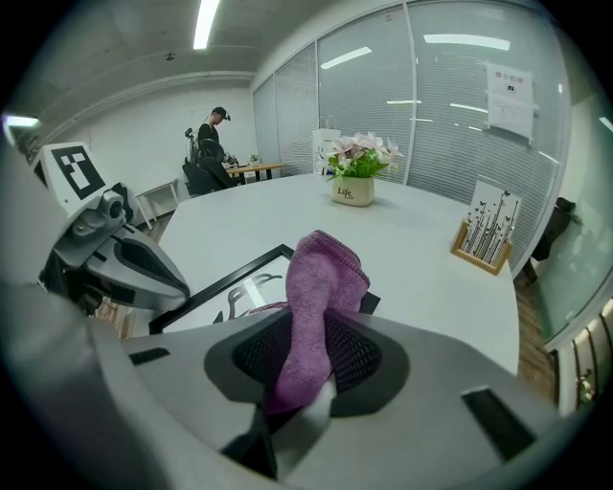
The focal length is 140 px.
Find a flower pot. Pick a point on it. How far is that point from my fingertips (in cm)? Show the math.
Where the fingertips would meet: at (299, 308), depth ≈ 10.7 cm
Flower pot: at (351, 191), depth ≈ 37.0 cm
Forward = object depth - fingertip depth = 37.0 - 10.7 = 26.3 cm
Right of the fingertips ≈ 12.3 cm
Down from the fingertips ≈ -18.5 cm
Total distance = sqrt(forward^2 + right^2 + down^2) = sqrt(26.3^2 + 12.3^2 + (-18.5)^2) = 34.4 cm
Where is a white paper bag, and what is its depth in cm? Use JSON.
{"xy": [324, 137], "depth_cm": 76.9}
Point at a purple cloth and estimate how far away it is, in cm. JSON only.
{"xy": [324, 278], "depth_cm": 11.8}
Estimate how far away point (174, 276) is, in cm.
12.1
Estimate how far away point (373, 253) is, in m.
0.213
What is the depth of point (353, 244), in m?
0.234
